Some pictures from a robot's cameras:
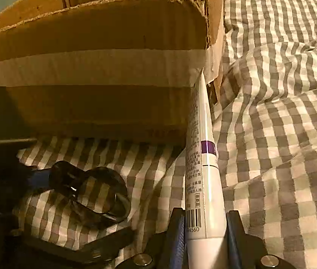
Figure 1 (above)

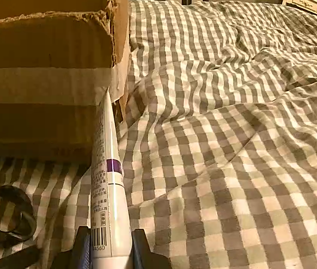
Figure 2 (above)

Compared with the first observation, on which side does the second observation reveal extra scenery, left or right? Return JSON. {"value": "right"}
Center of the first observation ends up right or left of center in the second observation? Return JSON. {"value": "left"}
